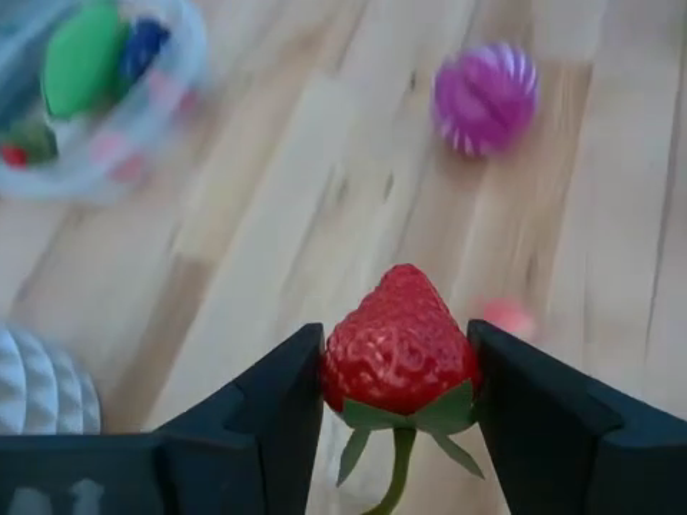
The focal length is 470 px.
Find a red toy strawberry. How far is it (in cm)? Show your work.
Pixel: (398, 364)
Endpoints: (327, 400), (480, 374)
Span in pixels = √((480 − 327)² + (400 − 374)²) = 155 px
Real span ≈ 3.0 cm
Depth = focal length × real span / span in pixels = 470 × 3.0 / 155 = 9.1 cm
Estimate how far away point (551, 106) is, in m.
0.263
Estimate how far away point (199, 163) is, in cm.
30.7
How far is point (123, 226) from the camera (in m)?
0.300
